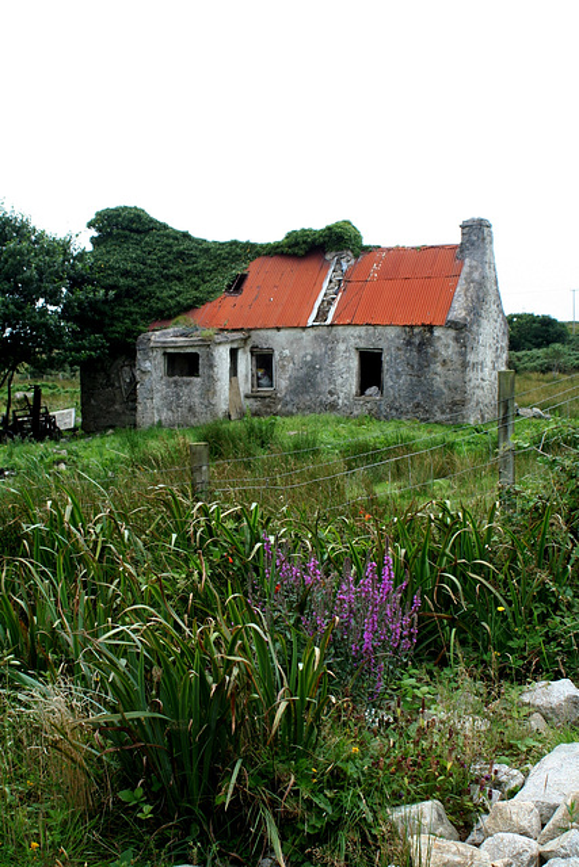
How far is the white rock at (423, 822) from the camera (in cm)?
320.2
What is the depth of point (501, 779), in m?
3.533
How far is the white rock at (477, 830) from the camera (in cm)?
324.2
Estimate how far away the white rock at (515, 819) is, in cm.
315.8
